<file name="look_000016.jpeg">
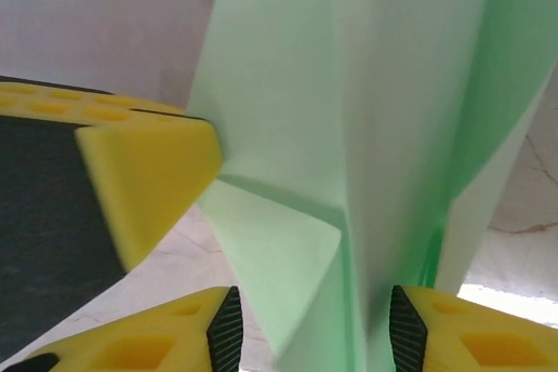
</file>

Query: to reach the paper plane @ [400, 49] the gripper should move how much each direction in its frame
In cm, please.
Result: right 2.2 / up 4.7 / forward 4.1
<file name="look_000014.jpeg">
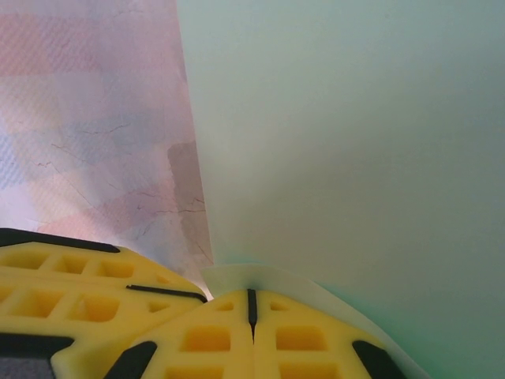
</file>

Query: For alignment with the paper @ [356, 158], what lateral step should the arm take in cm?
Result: right 1.9
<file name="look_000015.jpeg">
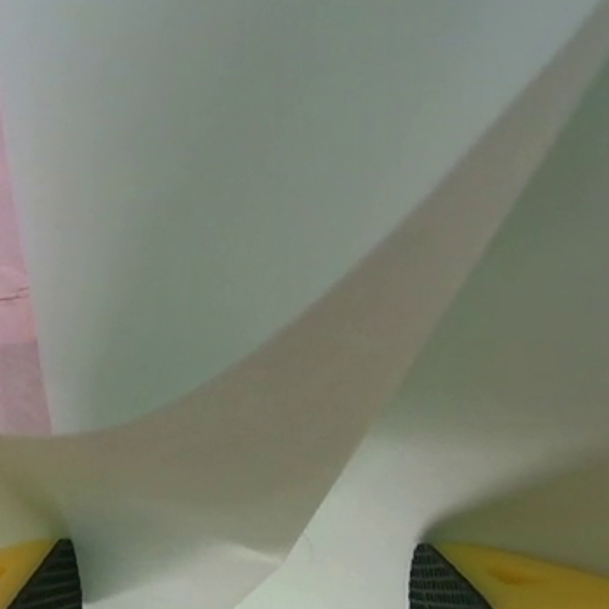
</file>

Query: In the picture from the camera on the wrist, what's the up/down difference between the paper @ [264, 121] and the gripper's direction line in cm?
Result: up 5.8
